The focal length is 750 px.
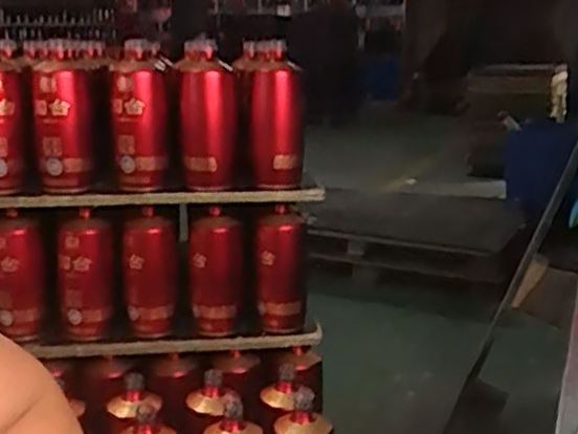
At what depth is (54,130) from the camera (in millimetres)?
1071

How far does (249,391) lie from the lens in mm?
1155

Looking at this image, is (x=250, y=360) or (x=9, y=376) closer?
(x=9, y=376)

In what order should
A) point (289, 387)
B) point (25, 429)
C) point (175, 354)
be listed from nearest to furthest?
1. point (25, 429)
2. point (289, 387)
3. point (175, 354)

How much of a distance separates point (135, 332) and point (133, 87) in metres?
0.368

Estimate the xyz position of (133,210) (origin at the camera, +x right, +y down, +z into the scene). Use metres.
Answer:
(-0.234, -0.010, 1.131)

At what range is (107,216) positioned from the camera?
113.3 cm

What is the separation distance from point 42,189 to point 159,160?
17.2 cm

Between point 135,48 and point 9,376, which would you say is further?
point 135,48

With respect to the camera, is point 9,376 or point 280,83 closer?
point 9,376

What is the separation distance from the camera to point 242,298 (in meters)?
1.204

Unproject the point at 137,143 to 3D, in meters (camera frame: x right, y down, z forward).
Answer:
(-0.220, -0.107, 1.094)

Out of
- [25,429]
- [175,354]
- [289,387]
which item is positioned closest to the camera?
[25,429]

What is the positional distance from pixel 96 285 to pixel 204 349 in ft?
0.642

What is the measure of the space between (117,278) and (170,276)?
0.269 ft

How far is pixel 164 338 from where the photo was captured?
3.812ft

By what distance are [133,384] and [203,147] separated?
1.159ft

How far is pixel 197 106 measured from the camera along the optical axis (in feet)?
3.609

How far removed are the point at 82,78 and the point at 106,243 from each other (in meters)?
0.248

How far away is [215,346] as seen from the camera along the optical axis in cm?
116.9

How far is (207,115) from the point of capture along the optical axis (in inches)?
43.24

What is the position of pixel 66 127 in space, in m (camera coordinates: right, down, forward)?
(-0.319, -0.128, 1.081)

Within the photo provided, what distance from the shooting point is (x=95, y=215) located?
1.133m
